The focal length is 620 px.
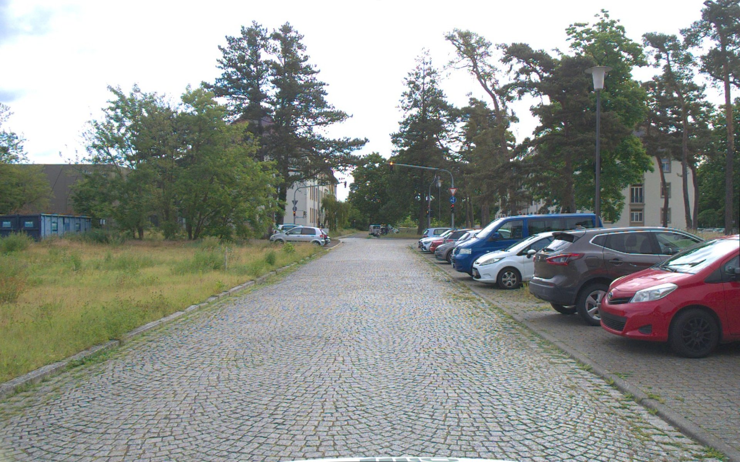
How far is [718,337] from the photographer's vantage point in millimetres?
7730

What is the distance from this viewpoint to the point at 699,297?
25.3 ft

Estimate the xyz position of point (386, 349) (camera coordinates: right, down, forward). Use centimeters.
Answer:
(14, 148, 791)

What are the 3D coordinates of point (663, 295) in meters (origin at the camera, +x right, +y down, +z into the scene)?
(3.63, 0.83, 7.88)

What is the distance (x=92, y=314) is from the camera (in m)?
9.35

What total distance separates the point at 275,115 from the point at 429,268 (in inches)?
1432

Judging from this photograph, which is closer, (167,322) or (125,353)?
(125,353)

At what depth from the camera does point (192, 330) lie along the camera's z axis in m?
9.61

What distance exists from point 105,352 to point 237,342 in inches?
66.2

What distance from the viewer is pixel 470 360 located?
7285 millimetres

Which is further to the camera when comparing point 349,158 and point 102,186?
point 349,158

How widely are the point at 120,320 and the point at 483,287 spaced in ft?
33.5

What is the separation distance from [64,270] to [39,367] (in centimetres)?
1285

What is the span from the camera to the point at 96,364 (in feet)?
24.2

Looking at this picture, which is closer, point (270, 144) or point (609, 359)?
point (609, 359)

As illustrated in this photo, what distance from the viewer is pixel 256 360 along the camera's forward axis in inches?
296

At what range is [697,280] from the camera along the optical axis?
307 inches

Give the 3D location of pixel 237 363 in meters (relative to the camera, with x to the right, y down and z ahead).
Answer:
(-1.61, 1.51, 7.24)

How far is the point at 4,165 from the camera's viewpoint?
2487 inches

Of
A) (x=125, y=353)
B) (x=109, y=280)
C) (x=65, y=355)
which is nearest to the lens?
(x=65, y=355)

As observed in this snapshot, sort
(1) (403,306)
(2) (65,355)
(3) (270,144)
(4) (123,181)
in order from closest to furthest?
1. (2) (65,355)
2. (1) (403,306)
3. (4) (123,181)
4. (3) (270,144)

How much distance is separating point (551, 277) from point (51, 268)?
643 inches

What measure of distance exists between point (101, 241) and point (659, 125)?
210 feet
